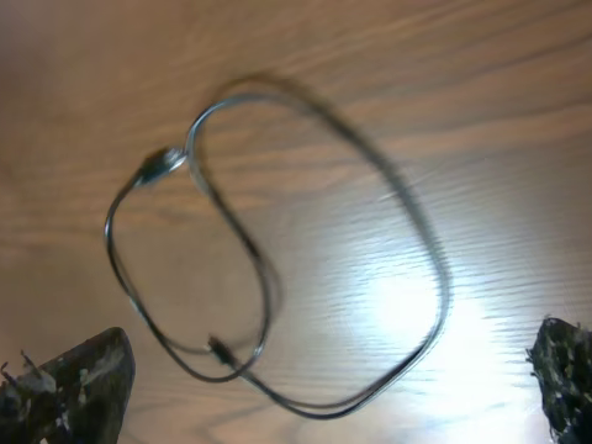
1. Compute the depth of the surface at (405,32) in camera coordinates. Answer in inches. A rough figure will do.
9 in
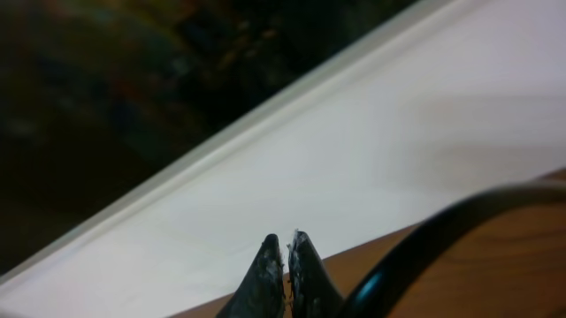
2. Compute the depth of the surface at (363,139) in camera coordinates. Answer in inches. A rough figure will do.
18 in
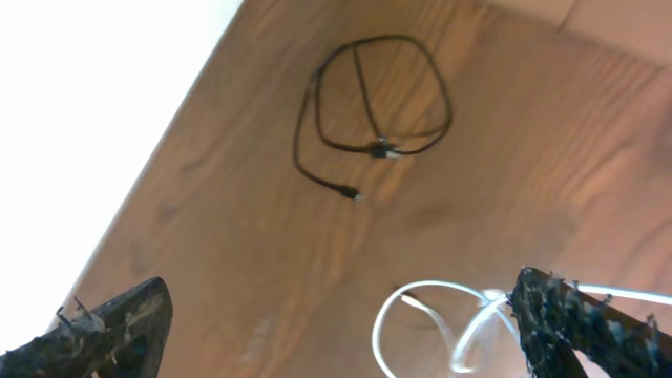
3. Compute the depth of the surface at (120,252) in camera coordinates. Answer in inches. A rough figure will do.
21 in
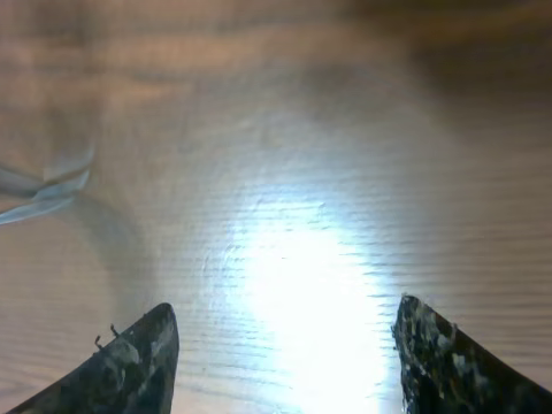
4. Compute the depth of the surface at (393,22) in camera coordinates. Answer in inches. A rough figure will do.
5 in
